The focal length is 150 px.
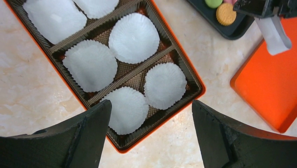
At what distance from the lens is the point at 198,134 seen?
0.423ft

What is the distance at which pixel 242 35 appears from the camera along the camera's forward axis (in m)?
0.337

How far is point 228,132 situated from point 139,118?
237mm

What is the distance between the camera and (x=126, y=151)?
0.849 ft

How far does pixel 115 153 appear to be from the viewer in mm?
312

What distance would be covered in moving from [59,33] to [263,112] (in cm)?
49.7

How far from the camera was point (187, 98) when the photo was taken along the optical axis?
0.297 meters

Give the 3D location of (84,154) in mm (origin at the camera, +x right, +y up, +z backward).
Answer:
(-41, -43, -92)

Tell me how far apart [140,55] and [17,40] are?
0.225m

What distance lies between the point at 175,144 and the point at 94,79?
22.4 centimetres

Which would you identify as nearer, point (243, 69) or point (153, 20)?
point (153, 20)

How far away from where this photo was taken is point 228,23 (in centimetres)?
34.1

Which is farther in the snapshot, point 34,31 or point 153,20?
point 153,20

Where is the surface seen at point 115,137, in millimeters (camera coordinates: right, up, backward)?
(-65, -99, -280)

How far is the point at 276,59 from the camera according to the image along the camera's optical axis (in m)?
0.381

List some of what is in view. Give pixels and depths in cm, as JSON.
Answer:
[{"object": "orange box", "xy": [182, 59], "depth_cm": 28.8}]

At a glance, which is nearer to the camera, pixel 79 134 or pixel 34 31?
pixel 79 134

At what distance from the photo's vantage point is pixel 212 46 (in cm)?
34.6
